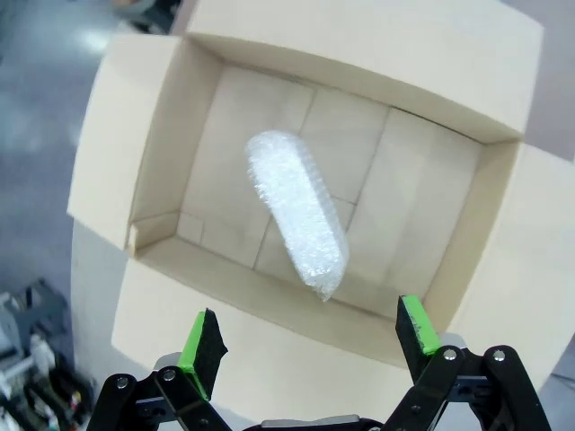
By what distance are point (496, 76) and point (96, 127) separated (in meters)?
0.425

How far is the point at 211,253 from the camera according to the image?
0.422m

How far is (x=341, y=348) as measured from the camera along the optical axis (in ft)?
0.986

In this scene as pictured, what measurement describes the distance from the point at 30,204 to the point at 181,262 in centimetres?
210.3

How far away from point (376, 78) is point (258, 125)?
165mm

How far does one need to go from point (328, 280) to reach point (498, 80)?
0.834ft

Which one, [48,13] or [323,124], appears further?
[48,13]

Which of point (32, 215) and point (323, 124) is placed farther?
point (32, 215)

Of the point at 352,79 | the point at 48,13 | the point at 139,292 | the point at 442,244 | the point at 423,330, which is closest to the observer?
the point at 423,330

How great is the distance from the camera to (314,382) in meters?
0.308

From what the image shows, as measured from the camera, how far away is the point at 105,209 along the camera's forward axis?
339mm

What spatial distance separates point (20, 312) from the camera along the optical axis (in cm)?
137.3

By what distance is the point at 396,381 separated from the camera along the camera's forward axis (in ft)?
0.958

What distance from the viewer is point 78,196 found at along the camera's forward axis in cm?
35.2

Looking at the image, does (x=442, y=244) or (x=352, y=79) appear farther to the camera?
(x=442, y=244)

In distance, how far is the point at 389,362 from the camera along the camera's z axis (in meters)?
0.295

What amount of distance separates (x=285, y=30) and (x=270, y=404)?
1.243ft

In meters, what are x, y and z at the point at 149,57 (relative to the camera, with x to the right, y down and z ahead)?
(-0.147, -0.173, 0.298)

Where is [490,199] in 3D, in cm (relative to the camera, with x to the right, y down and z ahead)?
(20.2, -2.0, 28.1)

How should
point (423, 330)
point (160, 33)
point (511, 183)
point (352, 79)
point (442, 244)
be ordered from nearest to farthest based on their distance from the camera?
point (423, 330), point (511, 183), point (352, 79), point (442, 244), point (160, 33)

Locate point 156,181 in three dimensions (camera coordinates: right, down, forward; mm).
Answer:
(-151, -44, 355)

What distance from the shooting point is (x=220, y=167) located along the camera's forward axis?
406 millimetres

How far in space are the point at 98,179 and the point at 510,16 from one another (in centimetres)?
47.2
